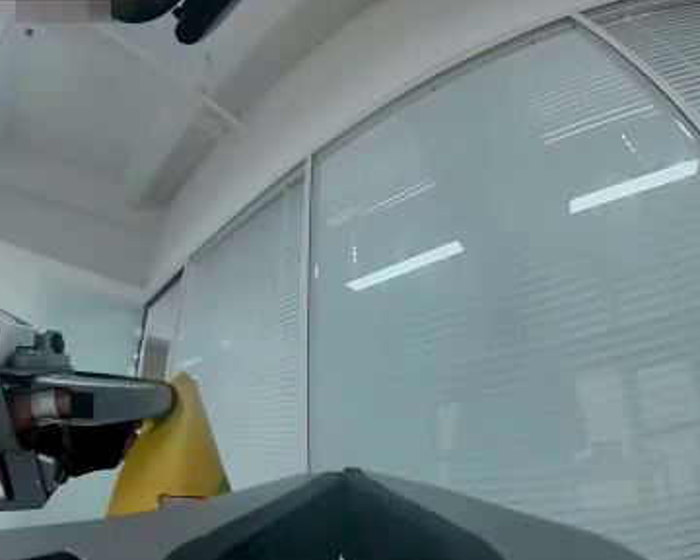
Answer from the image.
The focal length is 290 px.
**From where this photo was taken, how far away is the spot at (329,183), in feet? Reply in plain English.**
Somewhere near 3.4 ft.

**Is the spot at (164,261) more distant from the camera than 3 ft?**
yes

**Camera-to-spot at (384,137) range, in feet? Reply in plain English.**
That's 3.1 ft.

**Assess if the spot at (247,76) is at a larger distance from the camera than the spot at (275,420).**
yes

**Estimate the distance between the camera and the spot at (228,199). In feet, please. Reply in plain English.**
5.1 ft from the camera.

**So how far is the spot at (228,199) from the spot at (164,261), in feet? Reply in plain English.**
Best guess: 3.0 ft.

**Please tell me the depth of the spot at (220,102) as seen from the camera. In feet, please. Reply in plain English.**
Somewhere near 6.5 ft.

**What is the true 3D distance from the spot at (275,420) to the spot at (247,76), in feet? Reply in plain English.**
I'd say 7.3 ft.

